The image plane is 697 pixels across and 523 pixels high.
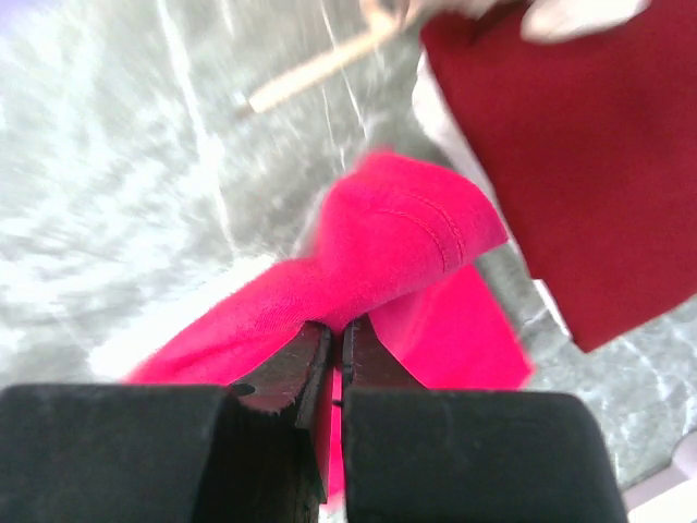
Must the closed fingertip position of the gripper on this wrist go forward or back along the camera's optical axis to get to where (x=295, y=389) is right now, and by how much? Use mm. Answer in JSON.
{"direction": "back", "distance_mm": 73}

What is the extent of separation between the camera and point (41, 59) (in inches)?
12.18

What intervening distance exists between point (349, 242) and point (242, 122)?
0.208m

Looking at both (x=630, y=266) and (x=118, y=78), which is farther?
(x=118, y=78)

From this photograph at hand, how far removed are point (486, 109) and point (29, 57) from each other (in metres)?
0.326

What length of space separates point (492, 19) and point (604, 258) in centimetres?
16.4

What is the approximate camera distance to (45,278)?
32.2 centimetres

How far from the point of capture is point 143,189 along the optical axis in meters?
0.317

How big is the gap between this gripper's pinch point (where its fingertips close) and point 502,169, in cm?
16.6

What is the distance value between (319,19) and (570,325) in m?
0.280

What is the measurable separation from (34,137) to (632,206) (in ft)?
1.380

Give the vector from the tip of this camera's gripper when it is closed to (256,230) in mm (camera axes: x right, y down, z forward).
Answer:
(-70, -40, 170)

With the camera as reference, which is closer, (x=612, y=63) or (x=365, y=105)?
(x=612, y=63)

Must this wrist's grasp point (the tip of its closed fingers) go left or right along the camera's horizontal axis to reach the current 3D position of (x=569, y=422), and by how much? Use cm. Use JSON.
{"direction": "right", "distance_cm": 2.1}

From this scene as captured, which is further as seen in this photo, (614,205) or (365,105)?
(365,105)

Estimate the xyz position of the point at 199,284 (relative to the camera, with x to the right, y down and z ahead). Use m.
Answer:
(-0.119, 0.019, 0.322)

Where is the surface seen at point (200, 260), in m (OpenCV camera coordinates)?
(-0.117, 0.001, 0.321)

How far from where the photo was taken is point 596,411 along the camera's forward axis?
328mm

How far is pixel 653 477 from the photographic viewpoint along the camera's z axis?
1.079ft

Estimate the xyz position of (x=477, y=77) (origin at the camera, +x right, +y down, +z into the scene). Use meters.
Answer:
(0.071, -0.107, 0.250)

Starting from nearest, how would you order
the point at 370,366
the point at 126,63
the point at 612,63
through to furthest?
1. the point at 370,366
2. the point at 612,63
3. the point at 126,63

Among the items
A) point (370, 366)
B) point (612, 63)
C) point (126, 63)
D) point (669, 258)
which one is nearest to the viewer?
point (370, 366)

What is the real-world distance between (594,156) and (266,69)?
230 millimetres

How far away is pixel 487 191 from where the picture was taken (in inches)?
11.50

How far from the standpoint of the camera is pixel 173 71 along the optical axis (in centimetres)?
31.0

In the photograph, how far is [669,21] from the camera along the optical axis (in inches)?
9.61

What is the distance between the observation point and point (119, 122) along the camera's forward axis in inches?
12.32
